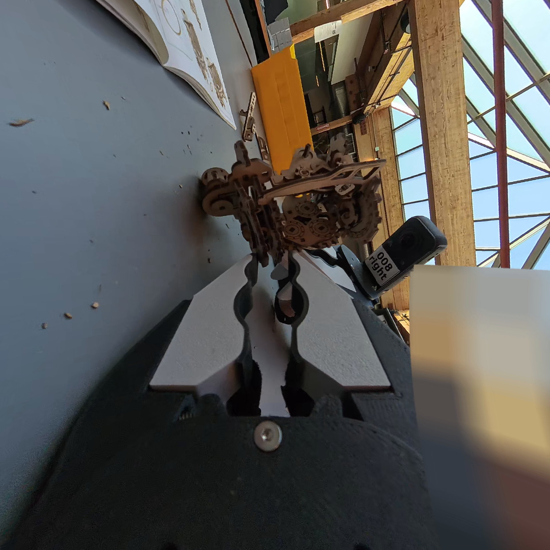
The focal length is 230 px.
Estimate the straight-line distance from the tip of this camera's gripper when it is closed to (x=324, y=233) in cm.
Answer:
4.2

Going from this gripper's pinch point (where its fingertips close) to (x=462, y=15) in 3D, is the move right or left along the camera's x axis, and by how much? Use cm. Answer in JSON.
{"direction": "right", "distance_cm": 350.5}

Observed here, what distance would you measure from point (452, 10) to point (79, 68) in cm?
562.2

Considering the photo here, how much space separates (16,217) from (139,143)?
0.069 m

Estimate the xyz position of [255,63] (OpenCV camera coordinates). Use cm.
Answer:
(-5.5, -59.8, 65.3)

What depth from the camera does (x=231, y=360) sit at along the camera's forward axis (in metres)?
0.071

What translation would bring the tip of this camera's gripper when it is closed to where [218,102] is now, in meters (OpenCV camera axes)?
(-0.055, -0.157, 0.077)

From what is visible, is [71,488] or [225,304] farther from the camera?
[225,304]

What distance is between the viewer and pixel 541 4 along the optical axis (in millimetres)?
3481

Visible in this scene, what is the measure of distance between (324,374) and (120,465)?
0.050 metres

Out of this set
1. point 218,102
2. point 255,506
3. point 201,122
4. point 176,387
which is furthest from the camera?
point 218,102

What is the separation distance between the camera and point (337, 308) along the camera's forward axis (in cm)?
9.0

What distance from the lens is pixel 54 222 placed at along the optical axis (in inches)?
2.56

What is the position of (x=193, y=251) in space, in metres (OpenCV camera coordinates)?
(-0.047, -0.014, 0.135)

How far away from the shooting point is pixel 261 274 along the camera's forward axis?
269 mm

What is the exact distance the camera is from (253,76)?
0.525m

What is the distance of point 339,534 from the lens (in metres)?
0.038

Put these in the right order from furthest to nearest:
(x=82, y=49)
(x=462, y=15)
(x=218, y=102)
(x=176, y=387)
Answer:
(x=462, y=15) > (x=218, y=102) > (x=82, y=49) > (x=176, y=387)

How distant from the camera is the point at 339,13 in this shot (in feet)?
11.432

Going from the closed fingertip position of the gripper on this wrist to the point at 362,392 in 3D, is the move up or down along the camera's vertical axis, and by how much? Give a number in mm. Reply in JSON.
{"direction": "down", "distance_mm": 46}

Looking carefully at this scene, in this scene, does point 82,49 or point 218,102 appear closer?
point 82,49

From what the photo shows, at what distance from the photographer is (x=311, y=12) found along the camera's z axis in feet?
16.006

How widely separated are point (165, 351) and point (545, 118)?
7278mm

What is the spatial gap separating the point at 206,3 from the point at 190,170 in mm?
275

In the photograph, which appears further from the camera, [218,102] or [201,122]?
[218,102]

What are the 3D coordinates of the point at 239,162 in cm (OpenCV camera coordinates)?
(-2.0, -6.2, 12.8)

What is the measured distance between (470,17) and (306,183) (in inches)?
282.24
